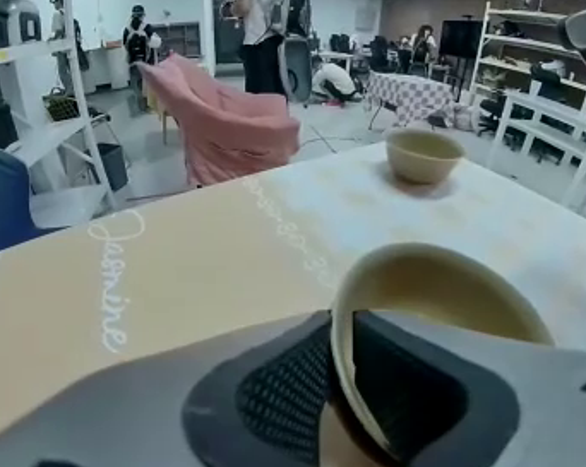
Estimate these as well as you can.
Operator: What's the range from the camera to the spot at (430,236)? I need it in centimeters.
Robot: ~23.3 centimeters
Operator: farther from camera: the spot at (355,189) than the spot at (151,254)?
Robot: Yep
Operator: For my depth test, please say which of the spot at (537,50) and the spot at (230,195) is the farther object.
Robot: The spot at (537,50)
